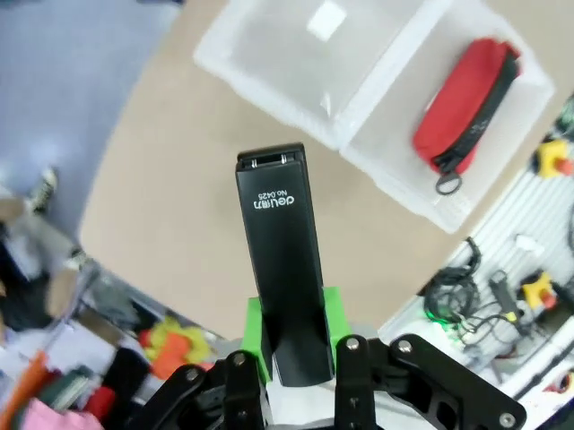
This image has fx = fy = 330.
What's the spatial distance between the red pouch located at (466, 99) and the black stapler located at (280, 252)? 369 millimeters
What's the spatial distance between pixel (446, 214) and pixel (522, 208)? 358 millimeters
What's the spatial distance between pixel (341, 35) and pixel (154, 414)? 461 millimeters
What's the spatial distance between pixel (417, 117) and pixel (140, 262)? 534 millimeters
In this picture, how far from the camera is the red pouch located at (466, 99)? 359 millimeters
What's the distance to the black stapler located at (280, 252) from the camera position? 132 millimeters
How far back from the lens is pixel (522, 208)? 630 millimeters
